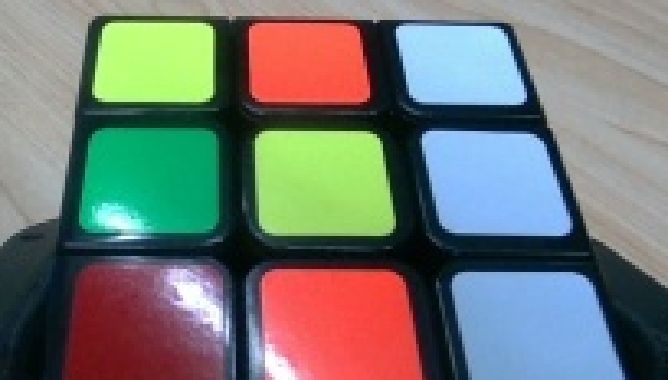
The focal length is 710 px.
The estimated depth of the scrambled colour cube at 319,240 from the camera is 71mm.
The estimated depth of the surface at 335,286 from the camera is 68mm.
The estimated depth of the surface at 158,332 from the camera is 62mm.
